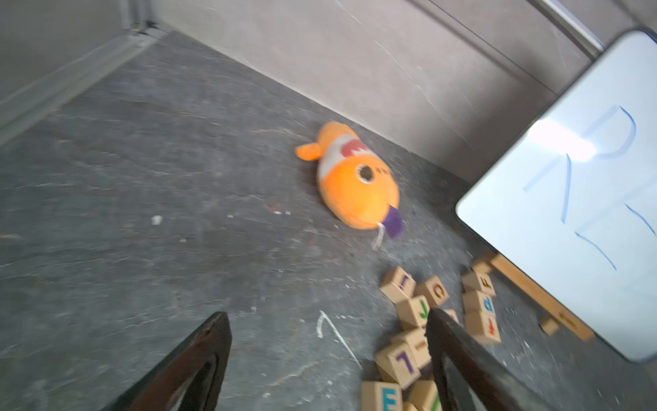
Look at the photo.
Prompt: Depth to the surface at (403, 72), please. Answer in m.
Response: Approximately 0.444 metres.

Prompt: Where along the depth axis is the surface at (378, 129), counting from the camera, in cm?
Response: 52.6 centimetres or so.

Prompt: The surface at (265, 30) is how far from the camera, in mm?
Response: Roughly 416 millimetres.

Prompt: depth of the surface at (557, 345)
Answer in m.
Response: Maybe 0.407 metres.

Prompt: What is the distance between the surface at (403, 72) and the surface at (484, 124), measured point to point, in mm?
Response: I get 216 millimetres.

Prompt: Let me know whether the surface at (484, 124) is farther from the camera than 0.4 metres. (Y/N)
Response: Y.

